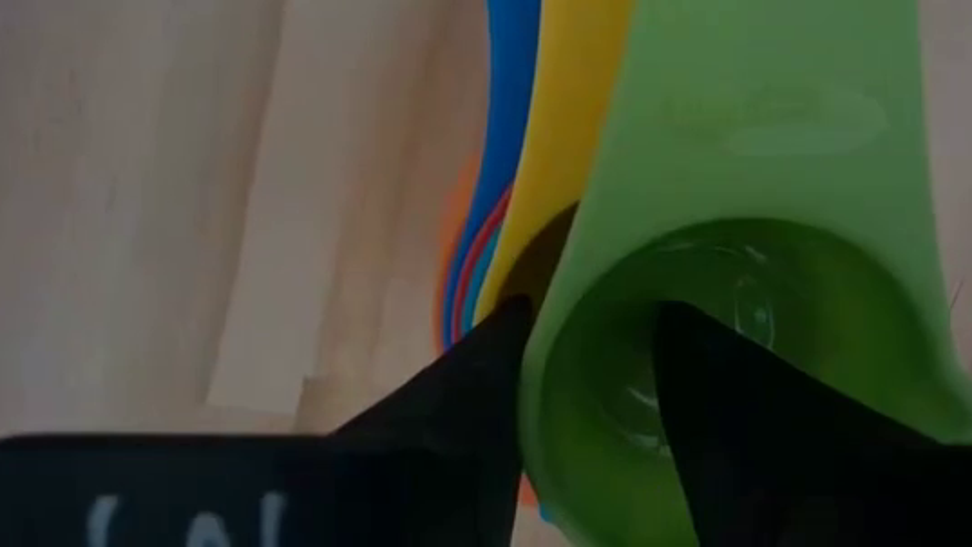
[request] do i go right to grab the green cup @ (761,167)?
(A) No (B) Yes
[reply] B
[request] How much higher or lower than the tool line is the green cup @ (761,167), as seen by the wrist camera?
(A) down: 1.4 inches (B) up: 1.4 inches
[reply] B
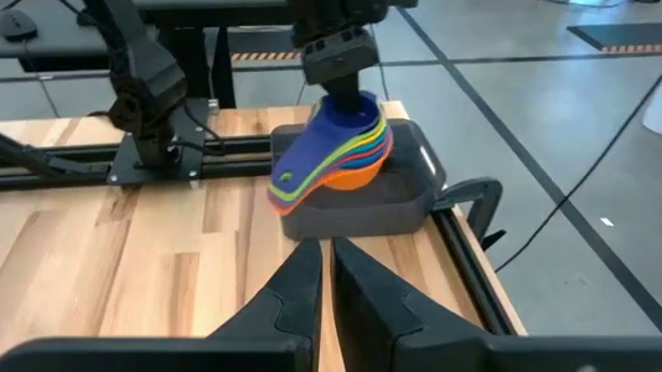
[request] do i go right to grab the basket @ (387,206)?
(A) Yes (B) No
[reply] A
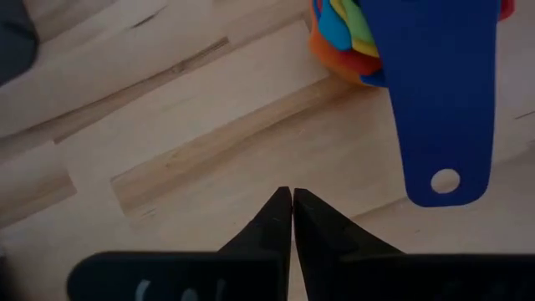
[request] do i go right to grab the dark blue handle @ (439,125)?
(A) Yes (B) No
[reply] A
